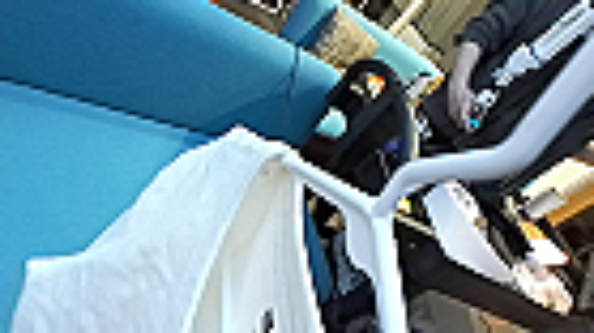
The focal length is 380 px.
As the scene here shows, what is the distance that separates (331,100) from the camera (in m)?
1.153

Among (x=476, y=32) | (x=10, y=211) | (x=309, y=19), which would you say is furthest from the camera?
(x=309, y=19)

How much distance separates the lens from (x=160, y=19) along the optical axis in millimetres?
902

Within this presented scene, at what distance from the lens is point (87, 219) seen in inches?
29.76

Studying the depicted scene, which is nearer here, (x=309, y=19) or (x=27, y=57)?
(x=27, y=57)

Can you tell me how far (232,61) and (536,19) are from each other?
931mm

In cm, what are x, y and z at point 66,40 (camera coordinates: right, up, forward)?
(-51.1, 28.0, 86.4)

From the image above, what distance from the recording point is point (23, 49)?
848 millimetres

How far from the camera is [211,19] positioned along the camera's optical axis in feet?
3.127

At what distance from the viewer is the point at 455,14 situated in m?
4.506

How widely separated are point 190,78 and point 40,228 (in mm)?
500

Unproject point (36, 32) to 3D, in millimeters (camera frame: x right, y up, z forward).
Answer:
(-557, 288, 835)

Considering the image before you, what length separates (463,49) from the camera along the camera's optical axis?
1.208 meters

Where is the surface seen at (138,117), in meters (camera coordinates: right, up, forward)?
(-0.420, 0.131, 1.031)

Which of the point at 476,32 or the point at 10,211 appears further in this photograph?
the point at 476,32

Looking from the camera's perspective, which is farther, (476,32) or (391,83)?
(476,32)

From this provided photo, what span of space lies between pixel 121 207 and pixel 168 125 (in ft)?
1.071

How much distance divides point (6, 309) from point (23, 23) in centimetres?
58.5

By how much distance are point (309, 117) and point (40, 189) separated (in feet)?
2.435

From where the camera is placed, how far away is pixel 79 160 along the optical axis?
836 mm

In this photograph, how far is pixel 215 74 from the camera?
3.376ft

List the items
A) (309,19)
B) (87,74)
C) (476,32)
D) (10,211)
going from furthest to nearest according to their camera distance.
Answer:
(309,19), (476,32), (87,74), (10,211)

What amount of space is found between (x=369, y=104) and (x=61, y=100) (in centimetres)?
73.1
